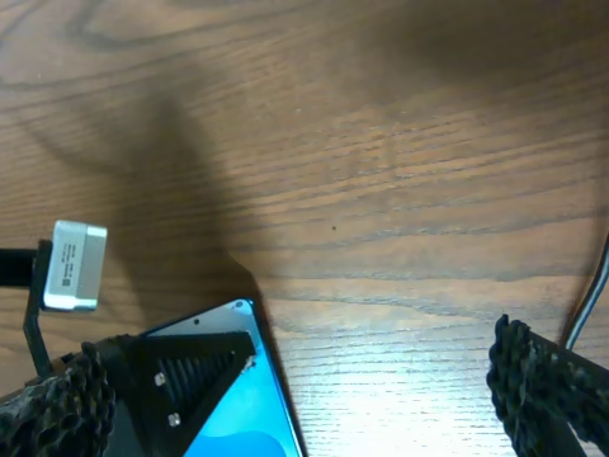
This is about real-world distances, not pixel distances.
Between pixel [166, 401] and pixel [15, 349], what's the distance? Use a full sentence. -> Measured in 3D, the distance from pixel [166, 401] to pixel [15, 349] is 23.9 cm.
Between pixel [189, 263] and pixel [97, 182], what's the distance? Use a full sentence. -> Measured in 3D, the distance from pixel [189, 263] to pixel [97, 182] is 10.3 cm.
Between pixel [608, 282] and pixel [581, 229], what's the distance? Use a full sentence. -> Measured in 3D, the distance from pixel [608, 282] to pixel [581, 229] is 2.8 cm.
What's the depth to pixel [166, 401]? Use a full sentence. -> The depth of pixel [166, 401] is 19.9 cm.
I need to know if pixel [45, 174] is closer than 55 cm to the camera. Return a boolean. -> True
